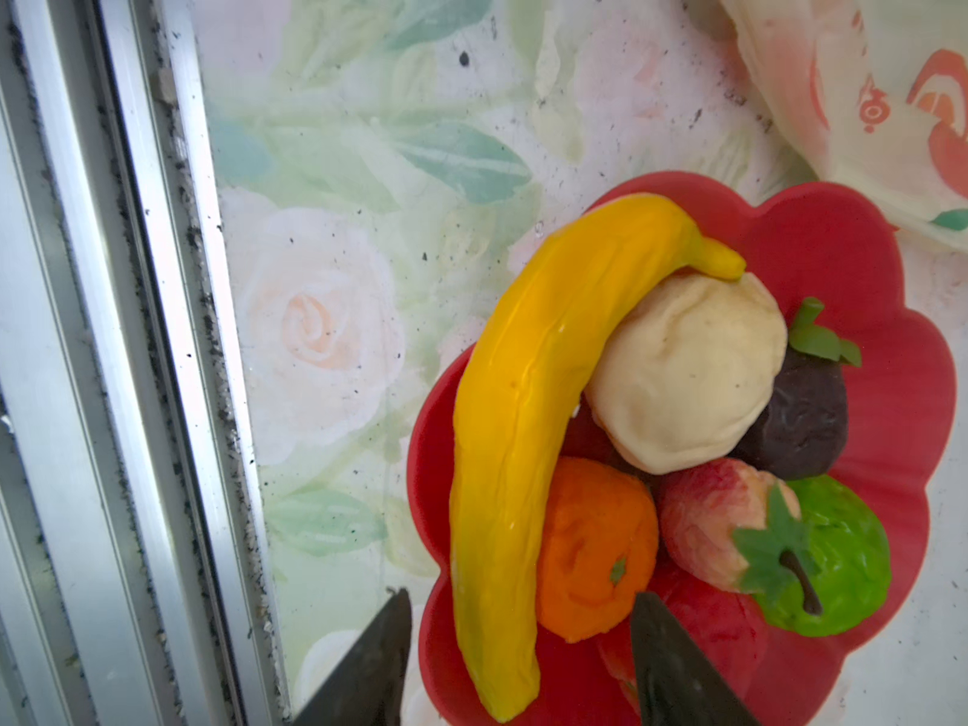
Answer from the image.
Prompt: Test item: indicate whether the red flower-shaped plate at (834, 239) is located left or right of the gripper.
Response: right

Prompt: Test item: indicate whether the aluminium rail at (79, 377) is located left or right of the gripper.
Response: left

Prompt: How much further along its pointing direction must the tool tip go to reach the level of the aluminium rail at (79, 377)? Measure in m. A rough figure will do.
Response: 0.07

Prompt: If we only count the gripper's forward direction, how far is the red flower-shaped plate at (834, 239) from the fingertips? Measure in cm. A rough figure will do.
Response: 11

